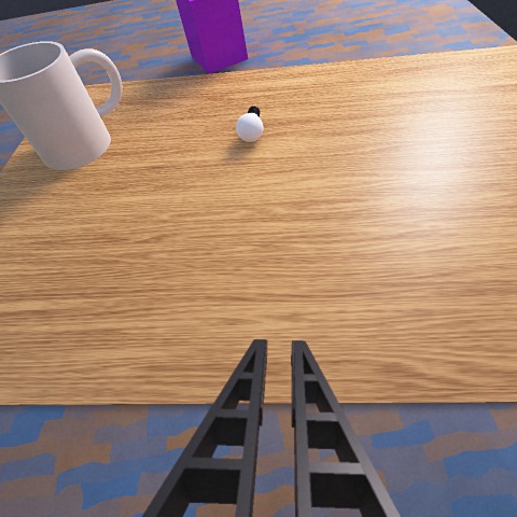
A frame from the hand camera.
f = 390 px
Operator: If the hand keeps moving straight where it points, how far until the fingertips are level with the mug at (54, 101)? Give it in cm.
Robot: About 22.0 cm
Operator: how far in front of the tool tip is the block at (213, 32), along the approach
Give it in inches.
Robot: About 14.4 in
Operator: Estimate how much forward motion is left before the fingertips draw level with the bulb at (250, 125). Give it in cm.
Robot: About 23.9 cm
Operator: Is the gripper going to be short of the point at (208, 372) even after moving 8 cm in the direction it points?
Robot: No
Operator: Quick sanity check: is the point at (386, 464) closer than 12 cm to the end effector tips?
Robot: Yes
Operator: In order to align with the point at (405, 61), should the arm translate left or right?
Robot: Right
